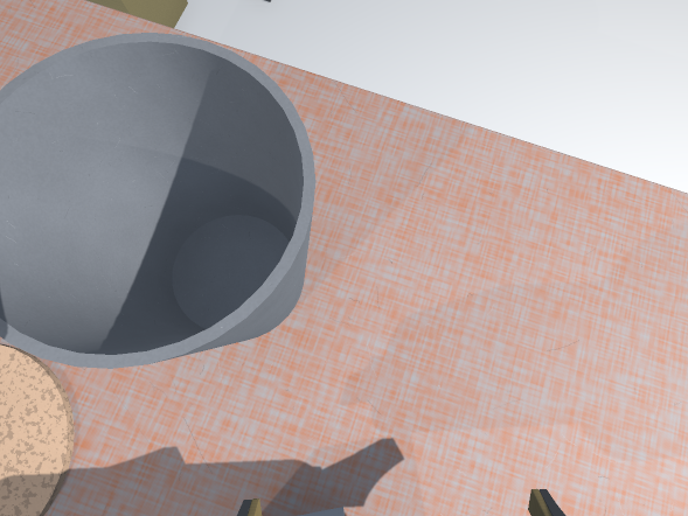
- wrist-cam vertical offset from the gripper's centerline to the cup at 147,202 (cm): up by 9
- required lateral move for the cup at 147,202: left
- point 70,190 separation from fingertips (cm): 14
- side shift to align with point 345,375 (cm): left by 2
- gripper-frame up/down to point 345,375 (cm): up by 1
- three-part gripper move to point 618,199 (cm): right by 12, up by 8, forward by 11
